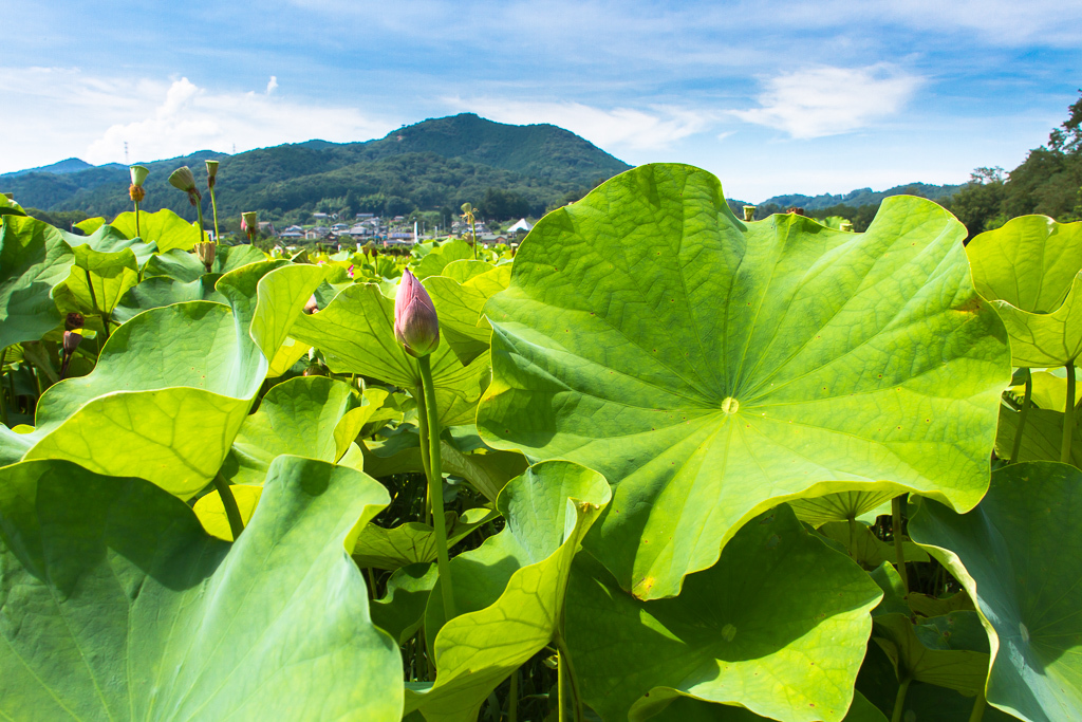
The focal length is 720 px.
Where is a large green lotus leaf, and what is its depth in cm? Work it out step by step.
Pixel: (741, 364)
Edges: (495, 359), (1005, 364)
Span in the image = sqrt((1005 - 495)^2 + (364 - 359)^2) = 510 px
Physical span ≈ 48.0 cm
Depth = focal length * physical span / span in the image = 720 * 48.0 / 510 = 67.8 cm
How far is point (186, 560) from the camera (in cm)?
53.9
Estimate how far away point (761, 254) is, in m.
0.761
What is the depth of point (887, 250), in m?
0.697
